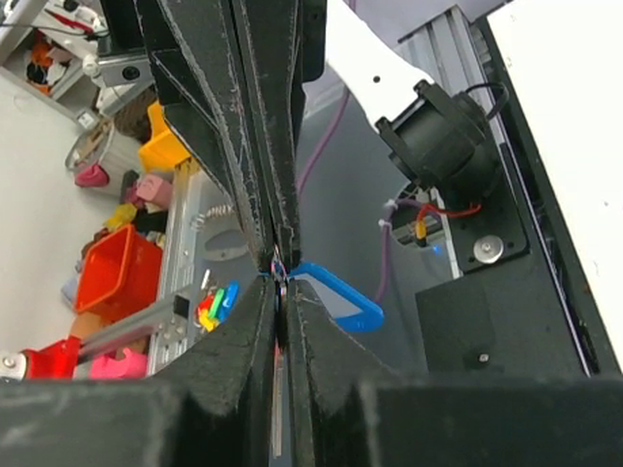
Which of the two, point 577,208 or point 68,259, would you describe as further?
point 68,259

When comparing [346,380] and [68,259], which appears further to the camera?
[68,259]

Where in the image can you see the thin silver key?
[277, 418]

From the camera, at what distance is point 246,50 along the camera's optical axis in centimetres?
13.4

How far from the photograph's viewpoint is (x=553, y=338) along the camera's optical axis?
0.459 meters

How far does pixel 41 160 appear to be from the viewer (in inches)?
101.58

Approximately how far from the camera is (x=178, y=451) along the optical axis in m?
0.040

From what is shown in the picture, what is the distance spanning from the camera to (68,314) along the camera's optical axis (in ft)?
7.773

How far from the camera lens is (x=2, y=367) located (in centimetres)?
84.2

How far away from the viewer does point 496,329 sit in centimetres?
49.3

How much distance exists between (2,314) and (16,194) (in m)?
0.581

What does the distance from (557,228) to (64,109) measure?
2.826 m

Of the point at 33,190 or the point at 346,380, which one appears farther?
the point at 33,190

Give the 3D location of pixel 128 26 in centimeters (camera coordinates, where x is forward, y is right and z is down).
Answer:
(17.8, -6.3, -7.1)

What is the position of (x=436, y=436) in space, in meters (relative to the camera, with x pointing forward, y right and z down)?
(0.032, 0.007, 0.012)

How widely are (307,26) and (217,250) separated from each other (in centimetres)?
66.4

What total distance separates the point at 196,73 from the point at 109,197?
112.29 inches

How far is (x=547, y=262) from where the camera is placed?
0.492 meters

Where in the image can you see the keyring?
(338,299)
